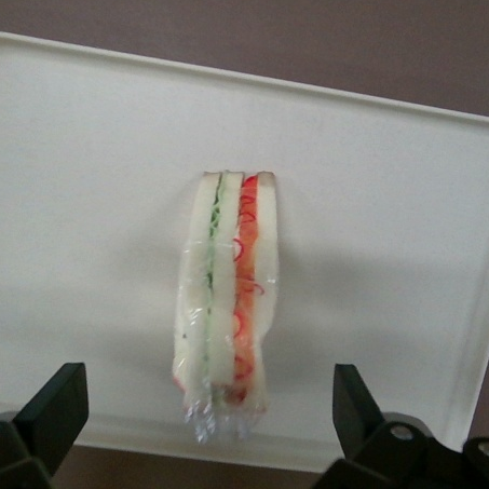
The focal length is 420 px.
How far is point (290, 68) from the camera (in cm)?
26.8
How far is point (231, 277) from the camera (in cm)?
21.7
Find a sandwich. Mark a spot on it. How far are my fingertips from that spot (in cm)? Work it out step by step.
Where the fingertips would meet: pixel (213, 369), depth: about 16.3 cm
Sandwich: pixel (226, 296), depth: about 21.6 cm
Ahead = object depth - fingertip depth = 21.6 - 16.3 = 5.3 cm
Right of the fingertips: about 0.3 cm
Down from the fingertips: about -2.1 cm
Straight-line distance = sqrt(ahead^2 + right^2 + down^2) = sqrt(5.3^2 + 0.3^2 + (-2.1)^2) = 5.7 cm
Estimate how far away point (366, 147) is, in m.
0.28
